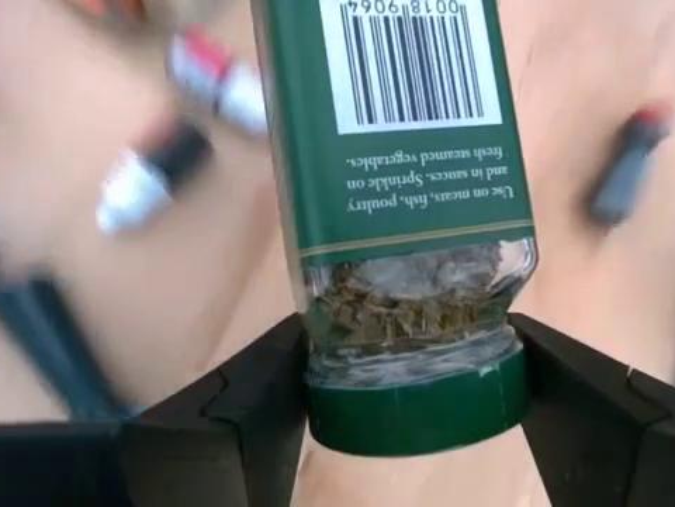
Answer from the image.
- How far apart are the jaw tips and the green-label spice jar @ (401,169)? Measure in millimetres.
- 46 millimetres
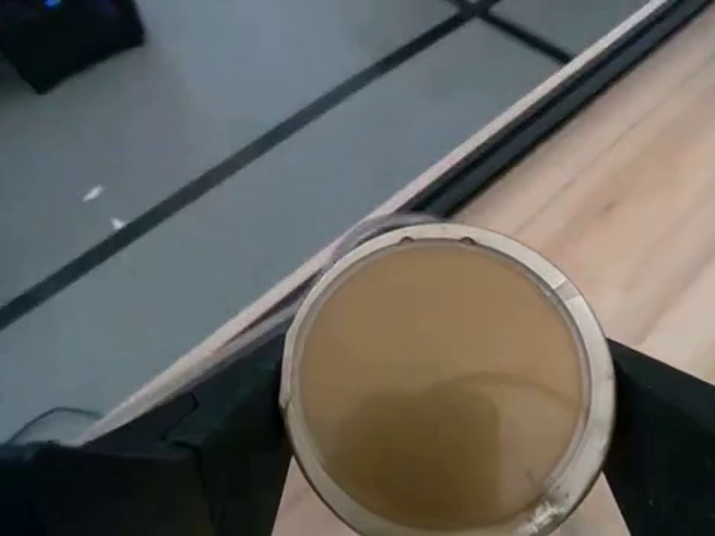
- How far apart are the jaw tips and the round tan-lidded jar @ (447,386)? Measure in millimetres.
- 20 millimetres
